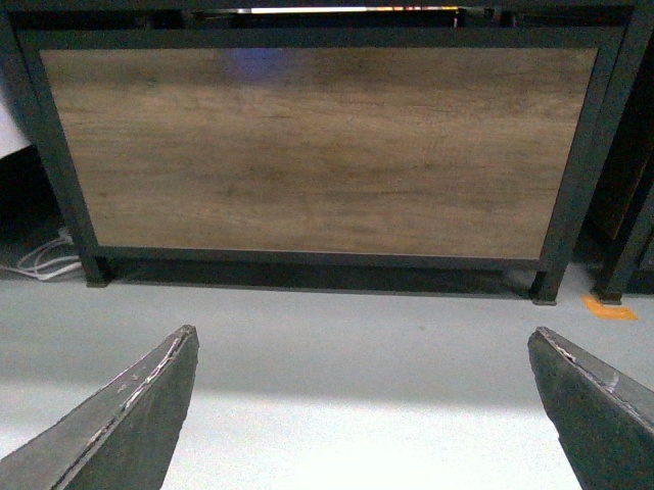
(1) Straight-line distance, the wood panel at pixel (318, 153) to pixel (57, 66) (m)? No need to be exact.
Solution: 0.49 metres
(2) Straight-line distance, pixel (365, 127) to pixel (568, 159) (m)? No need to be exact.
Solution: 0.38 metres
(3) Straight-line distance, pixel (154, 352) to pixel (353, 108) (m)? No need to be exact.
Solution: 0.70 metres
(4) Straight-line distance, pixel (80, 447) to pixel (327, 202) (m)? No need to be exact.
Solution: 0.77 metres
